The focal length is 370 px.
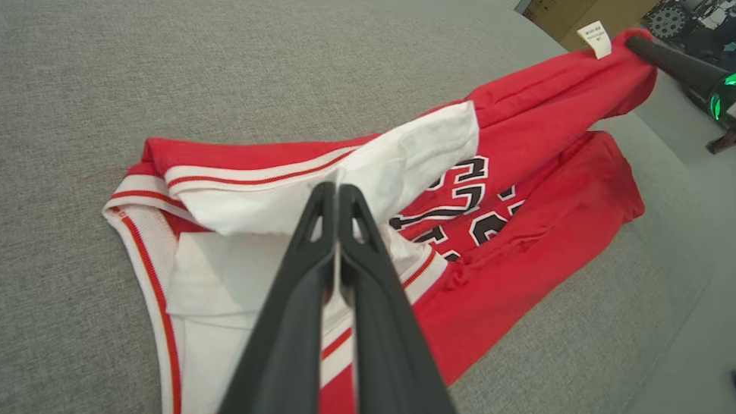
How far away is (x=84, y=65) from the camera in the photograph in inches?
7.49

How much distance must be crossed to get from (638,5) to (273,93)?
127.0 cm

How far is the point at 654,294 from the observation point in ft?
1.080

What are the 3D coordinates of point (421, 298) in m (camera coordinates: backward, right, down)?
(-0.201, 0.027, 0.047)

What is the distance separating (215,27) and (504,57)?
325mm

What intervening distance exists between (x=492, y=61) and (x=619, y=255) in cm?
22.6

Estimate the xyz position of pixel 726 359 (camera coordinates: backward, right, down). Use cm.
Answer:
(-81.5, 72.3, 30.7)

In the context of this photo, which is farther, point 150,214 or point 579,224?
point 579,224

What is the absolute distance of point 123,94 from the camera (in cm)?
19.1

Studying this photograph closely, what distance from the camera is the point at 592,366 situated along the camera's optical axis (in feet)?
0.845

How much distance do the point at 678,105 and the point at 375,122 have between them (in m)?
1.896

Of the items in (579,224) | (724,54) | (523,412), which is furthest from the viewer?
(724,54)

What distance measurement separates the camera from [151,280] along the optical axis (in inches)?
5.97

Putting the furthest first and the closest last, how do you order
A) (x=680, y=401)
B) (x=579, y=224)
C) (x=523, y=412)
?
(x=680, y=401), (x=579, y=224), (x=523, y=412)

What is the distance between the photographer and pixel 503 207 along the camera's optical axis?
10.59 inches

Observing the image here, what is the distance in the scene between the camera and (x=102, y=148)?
0.558 ft

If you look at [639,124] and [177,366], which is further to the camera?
[639,124]

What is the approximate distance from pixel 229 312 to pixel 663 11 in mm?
2742

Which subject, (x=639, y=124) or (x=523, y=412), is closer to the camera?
(x=523, y=412)

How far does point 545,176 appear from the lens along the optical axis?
306 millimetres

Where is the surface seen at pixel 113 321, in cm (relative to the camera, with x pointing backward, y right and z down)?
(-14.0, -10.2, 4.6)

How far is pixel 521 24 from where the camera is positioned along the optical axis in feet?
1.765

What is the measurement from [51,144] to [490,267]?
0.248m
